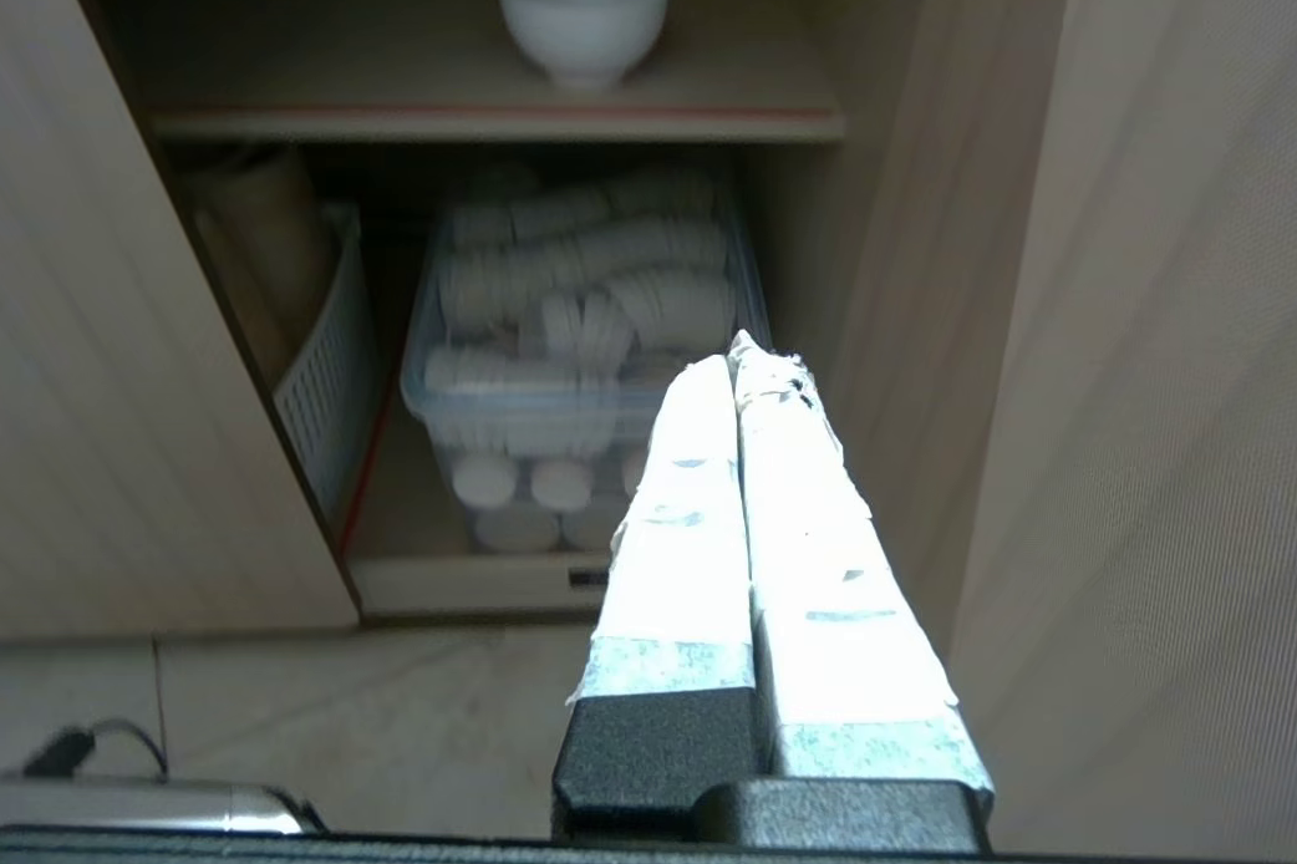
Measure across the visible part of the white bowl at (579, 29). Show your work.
True size ≈ 9.8 cm
Endpoints: (509, 29), (660, 29)
Apparent size = 660 - 509 = 151 px
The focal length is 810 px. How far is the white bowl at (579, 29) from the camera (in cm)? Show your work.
Depth = focal length × true size / apparent size = 810 × 9.8 / 151 = 52.6 cm
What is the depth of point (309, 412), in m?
0.70
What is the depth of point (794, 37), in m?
0.62
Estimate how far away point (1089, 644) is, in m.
0.31
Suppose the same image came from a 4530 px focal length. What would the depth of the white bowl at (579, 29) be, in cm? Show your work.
Depth = focal length × true size / apparent size = 4530 × 9.8 / 151 = 294.0 cm
